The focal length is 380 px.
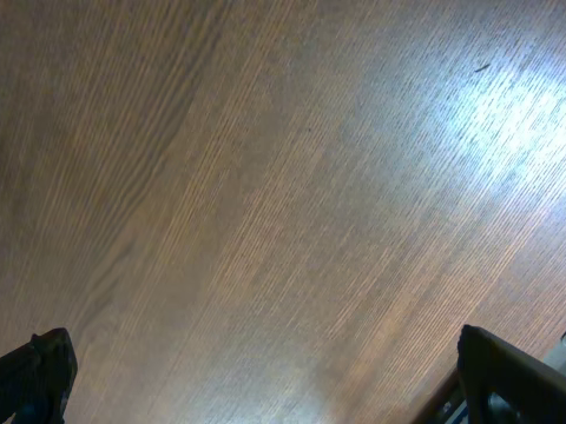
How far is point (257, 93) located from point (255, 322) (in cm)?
18.7

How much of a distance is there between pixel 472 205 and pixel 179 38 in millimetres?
247

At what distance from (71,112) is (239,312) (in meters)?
0.201

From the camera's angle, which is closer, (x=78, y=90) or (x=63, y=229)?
(x=78, y=90)

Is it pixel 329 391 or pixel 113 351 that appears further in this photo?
pixel 329 391

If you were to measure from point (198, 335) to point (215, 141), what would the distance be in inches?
6.62

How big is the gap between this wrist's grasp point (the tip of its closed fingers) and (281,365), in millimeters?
270

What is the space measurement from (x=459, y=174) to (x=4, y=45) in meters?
0.331

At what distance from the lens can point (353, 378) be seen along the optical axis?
0.355 m

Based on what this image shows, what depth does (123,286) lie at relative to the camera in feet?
1.000

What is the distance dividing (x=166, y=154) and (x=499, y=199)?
25.4 centimetres

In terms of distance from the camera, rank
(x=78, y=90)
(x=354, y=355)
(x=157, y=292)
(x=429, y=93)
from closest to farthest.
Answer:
(x=78, y=90) → (x=429, y=93) → (x=157, y=292) → (x=354, y=355)

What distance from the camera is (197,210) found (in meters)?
0.287

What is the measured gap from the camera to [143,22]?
24.1 centimetres

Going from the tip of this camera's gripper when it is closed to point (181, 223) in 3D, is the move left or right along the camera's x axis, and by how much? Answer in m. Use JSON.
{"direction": "left", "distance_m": 0.072}

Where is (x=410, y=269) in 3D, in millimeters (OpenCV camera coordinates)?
(104, 47, 320)

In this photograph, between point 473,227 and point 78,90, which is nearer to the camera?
point 78,90

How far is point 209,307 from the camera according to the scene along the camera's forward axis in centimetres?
31.8

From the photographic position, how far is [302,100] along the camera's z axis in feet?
0.874

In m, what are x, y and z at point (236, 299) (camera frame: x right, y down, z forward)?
(-0.039, 0.073, 0.317)

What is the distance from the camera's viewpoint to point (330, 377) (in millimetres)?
353

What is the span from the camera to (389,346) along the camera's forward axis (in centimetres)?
34.6

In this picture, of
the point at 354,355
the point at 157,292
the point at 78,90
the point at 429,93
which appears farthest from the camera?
the point at 354,355

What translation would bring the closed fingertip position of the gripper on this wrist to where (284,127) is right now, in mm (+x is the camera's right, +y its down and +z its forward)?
(8, -94, 177)

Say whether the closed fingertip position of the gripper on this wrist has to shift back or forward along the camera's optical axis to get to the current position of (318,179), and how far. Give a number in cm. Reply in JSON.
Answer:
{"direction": "forward", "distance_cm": 19.2}

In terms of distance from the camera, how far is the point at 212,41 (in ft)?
0.815

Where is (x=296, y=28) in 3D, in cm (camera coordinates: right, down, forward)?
(0.9, -12.0, 25.0)
